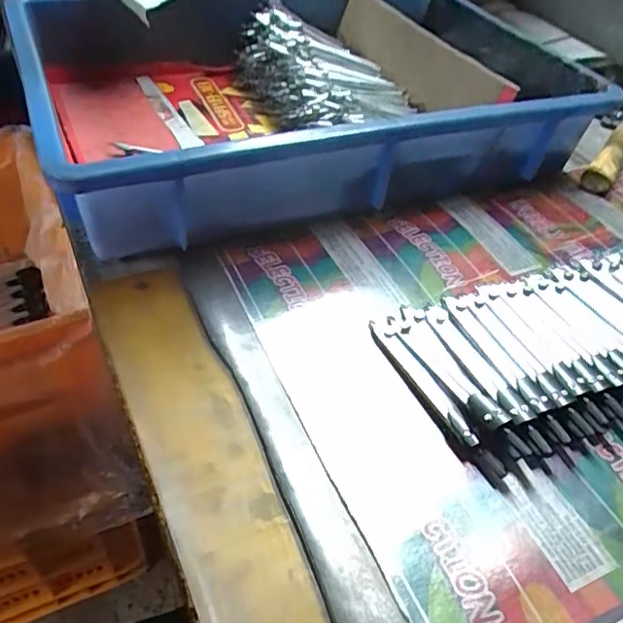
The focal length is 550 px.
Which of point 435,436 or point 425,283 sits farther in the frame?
point 425,283

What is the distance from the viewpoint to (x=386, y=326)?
1.109ft

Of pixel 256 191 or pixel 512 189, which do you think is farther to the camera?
pixel 512 189

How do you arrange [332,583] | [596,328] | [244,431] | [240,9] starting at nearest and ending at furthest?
[332,583], [244,431], [596,328], [240,9]

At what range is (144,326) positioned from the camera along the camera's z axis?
0.318m

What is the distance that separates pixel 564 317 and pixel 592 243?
4.45 inches

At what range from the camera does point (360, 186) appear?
0.396 metres

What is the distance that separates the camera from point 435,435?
0.295 m

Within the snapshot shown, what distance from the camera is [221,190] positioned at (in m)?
0.336

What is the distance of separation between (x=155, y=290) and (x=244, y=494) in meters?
0.145

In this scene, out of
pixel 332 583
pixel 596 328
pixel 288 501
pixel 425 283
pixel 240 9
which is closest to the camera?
pixel 332 583

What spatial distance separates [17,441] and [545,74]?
59.4 centimetres

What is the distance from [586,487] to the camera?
0.282 metres

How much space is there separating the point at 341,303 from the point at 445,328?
0.214 ft

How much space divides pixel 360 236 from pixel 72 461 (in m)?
0.405

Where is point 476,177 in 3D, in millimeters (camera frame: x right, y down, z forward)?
(130, -105, 438)

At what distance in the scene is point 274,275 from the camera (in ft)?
1.192

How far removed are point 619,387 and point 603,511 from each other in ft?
0.227

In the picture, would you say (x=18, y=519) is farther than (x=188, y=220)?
Yes

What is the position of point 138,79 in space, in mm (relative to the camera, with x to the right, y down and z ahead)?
(-162, -217, 514)

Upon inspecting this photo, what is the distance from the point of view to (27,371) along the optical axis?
49.7 cm

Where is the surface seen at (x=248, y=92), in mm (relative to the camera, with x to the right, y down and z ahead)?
(-60, -209, 527)

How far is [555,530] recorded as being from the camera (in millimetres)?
264
